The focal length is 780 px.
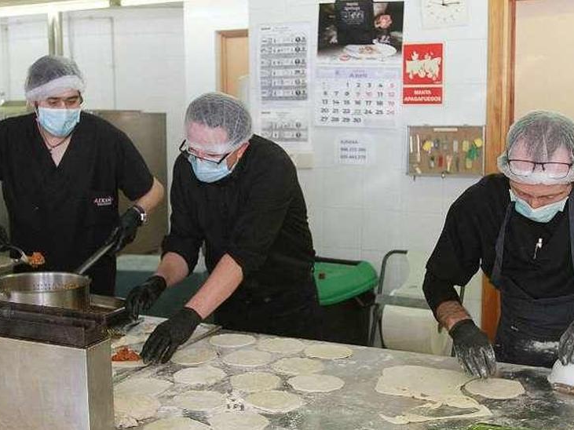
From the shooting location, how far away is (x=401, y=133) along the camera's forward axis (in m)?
4.16

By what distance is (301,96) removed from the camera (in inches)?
171

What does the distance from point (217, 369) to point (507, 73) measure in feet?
7.92

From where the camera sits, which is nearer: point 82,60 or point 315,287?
point 315,287

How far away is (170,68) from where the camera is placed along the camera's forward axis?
723 cm

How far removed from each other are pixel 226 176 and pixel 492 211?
2.95ft

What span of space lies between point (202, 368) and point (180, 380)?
12 centimetres

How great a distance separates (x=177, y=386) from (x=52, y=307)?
0.61 m

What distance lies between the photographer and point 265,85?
4410 mm

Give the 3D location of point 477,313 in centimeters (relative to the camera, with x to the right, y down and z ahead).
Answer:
(101, 52, 412)

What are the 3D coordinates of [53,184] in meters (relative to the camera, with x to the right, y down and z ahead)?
(-0.95, -0.12, 3.15)

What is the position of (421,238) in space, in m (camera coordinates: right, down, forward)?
(0.72, 0.13, 4.19)

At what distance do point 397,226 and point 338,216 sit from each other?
1.13 feet

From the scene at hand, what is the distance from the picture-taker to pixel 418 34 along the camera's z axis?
13.3ft

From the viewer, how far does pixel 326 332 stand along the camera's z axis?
3.70 metres

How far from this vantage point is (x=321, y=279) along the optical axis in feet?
12.7

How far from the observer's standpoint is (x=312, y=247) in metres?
2.95

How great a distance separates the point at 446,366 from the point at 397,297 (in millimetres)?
1667

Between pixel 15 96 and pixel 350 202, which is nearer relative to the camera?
pixel 350 202

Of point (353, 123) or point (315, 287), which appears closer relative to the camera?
point (315, 287)

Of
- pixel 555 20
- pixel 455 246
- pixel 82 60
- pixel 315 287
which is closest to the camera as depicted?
pixel 455 246

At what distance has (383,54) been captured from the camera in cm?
412

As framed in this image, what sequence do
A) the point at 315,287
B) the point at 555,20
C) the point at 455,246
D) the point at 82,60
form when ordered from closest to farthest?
the point at 455,246, the point at 315,287, the point at 555,20, the point at 82,60
